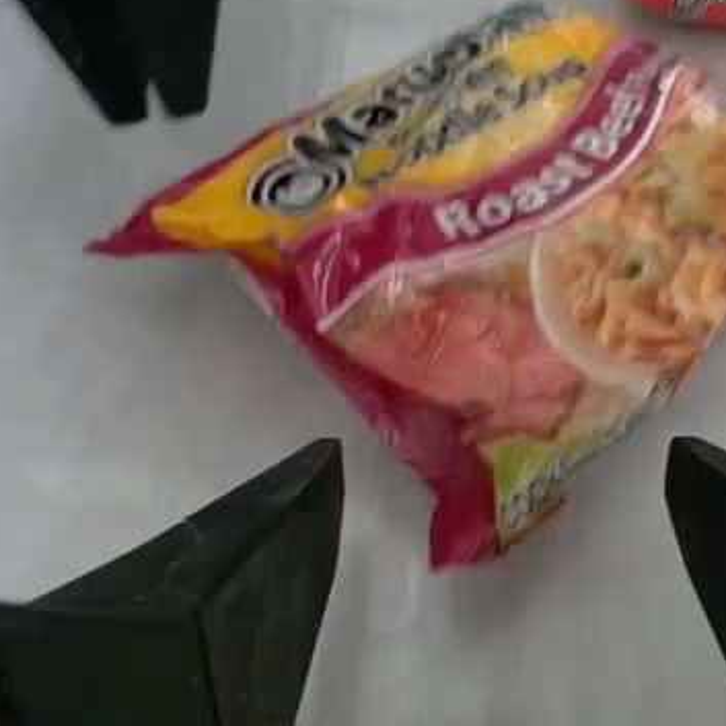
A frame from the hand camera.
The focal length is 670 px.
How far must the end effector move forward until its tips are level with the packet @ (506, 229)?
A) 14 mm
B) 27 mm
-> B)
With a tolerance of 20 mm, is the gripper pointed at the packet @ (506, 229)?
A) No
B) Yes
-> A)
